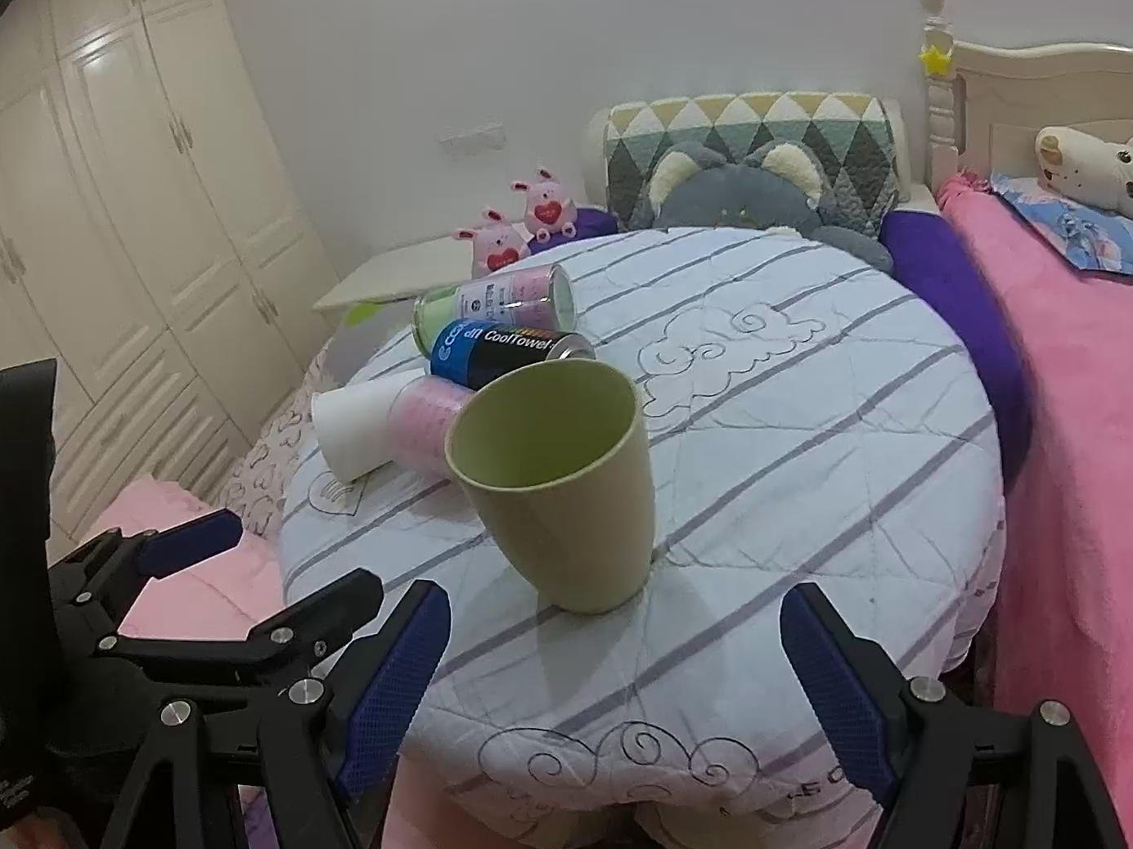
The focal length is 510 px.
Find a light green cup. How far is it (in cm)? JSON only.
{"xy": [546, 452], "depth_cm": 23.1}
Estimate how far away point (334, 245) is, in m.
1.741
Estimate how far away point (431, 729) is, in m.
0.210
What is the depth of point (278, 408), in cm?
170.7
